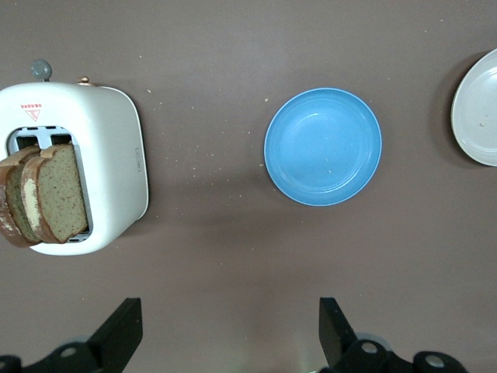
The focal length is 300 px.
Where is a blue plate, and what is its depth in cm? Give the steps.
Location: (323, 137)
Opposite edges: (323, 88), (323, 205)
Size in the image = 205 - 88 = 117 px
Physical size ≈ 19.9 cm
Depth = focal length × physical size / size in the image = 300 × 19.9 / 117 = 51.0 cm
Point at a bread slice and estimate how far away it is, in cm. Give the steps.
Location: (50, 186)
Opposite edges: (43, 150), (61, 243)
Size in the image = √((61 - 43)² + (243 - 150)²) = 95 px
Physical size ≈ 10.6 cm
Depth = focal length × physical size / size in the image = 300 × 10.6 / 95 = 33.5 cm
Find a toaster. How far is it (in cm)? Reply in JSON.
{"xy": [88, 116], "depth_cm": 36.1}
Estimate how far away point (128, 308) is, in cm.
13.6
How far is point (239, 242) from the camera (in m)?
0.572
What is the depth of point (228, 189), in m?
0.545
